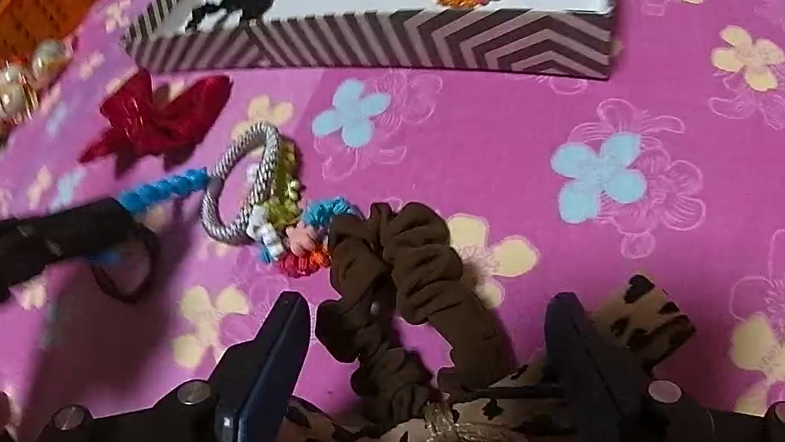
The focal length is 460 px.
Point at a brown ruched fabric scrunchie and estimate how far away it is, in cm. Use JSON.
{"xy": [389, 262], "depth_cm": 14.7}
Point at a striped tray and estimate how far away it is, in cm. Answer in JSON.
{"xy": [508, 38], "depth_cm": 17.6}
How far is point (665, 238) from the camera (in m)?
0.140
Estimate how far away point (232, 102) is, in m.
0.246
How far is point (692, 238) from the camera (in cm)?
13.6
